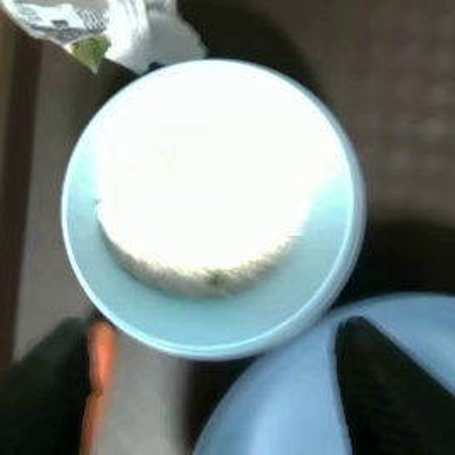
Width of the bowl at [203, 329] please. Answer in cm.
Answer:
12.0 cm
